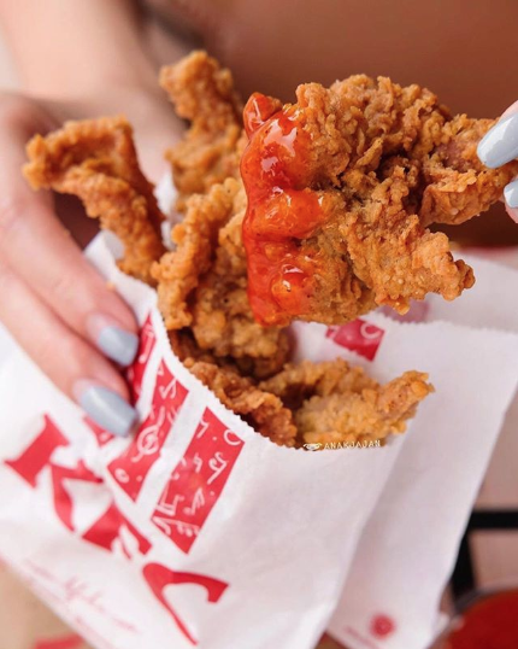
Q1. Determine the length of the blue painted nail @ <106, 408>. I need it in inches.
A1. 0.8 inches

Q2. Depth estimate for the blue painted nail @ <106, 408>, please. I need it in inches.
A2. 11.2 inches

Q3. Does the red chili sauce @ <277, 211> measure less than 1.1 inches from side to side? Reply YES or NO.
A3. YES

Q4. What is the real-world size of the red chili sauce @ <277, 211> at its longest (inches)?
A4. 2.0 inches

